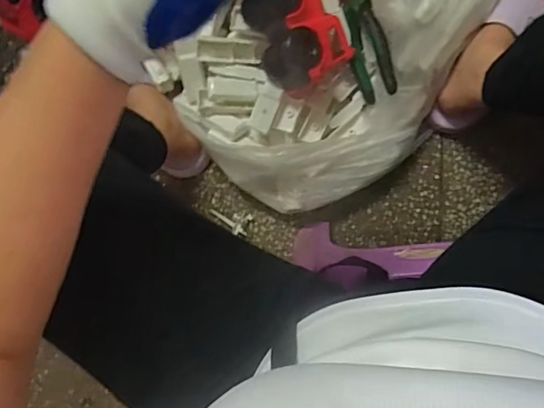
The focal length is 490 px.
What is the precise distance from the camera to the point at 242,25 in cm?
65.4

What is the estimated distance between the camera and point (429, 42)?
0.600 m

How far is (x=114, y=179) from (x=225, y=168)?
0.320 metres

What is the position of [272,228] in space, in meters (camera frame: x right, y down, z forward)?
(0.002, 0.039, 0.777)

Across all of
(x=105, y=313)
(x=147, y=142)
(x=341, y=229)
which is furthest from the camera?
(x=341, y=229)

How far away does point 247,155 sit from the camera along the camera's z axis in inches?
26.83

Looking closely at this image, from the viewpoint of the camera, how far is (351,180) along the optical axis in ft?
2.234

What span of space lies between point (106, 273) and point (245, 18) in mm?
388

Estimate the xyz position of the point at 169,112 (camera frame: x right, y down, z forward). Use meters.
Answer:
(-0.141, -0.127, 0.691)

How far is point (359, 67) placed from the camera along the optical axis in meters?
0.652

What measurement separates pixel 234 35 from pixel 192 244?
1.190ft

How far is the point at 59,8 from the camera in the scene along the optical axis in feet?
0.778

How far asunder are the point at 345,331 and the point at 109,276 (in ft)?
0.684

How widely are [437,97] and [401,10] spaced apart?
0.416 ft

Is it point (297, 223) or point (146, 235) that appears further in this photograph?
point (297, 223)

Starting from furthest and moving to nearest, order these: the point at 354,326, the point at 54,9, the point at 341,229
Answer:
1. the point at 341,229
2. the point at 354,326
3. the point at 54,9

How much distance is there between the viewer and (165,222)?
441mm

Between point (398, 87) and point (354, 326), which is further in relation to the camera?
point (398, 87)

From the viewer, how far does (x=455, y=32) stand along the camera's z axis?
593 mm

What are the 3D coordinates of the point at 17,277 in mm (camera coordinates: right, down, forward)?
(-130, 38, 262)

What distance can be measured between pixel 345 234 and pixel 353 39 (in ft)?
0.943

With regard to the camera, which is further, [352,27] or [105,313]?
[352,27]

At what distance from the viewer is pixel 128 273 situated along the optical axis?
1.390ft
